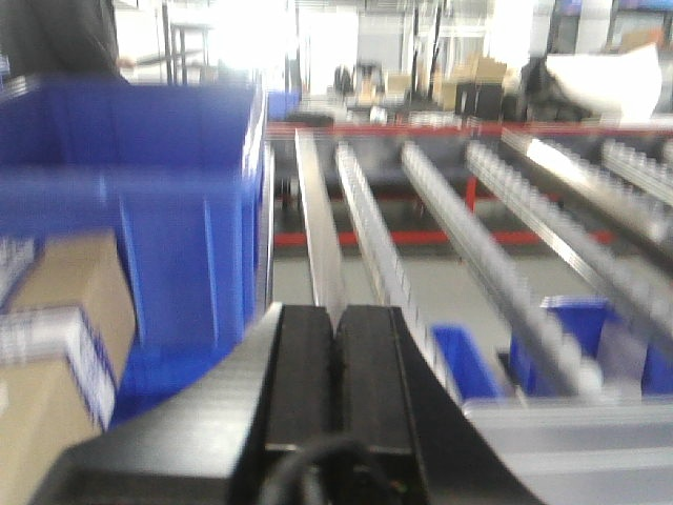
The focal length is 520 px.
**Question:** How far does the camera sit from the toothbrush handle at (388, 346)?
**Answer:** The camera can't see the toothbrush handle from here.

**Question:** Which one is less deep in the scene, the point at (609, 227) or the point at (302, 488)?
**Answer:** The point at (302, 488).

**Question:** At which pixel can you see a brown cardboard box, and how far away, in cm?
**Answer:** (63, 300), 34.9 cm

**Question:** Which is closer to where the photo was taken from, the point at (365, 169) or the point at (332, 467)?
**Answer:** The point at (332, 467).

